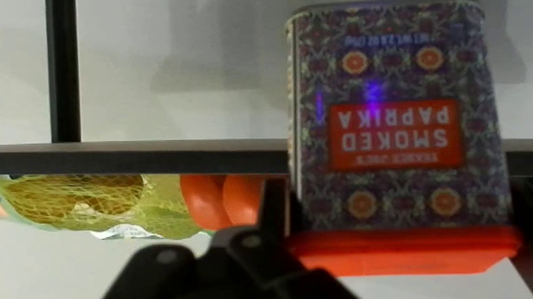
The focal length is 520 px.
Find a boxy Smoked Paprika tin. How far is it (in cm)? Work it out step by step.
Position in the image: (397, 159)
Edges: (291, 124), (495, 109)
Apparent span = sqrt((495 - 291)^2 + (124 - 109)^2) = 205 px
Physical span: about 5.8 cm
Distance from the camera = focal length * physical span / apparent span = 520 * 5.8 / 205 = 14.7 cm
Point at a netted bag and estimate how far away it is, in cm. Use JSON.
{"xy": [70, 202], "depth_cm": 39.2}
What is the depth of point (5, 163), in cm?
27.6
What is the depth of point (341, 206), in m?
0.14
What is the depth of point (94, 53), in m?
0.68
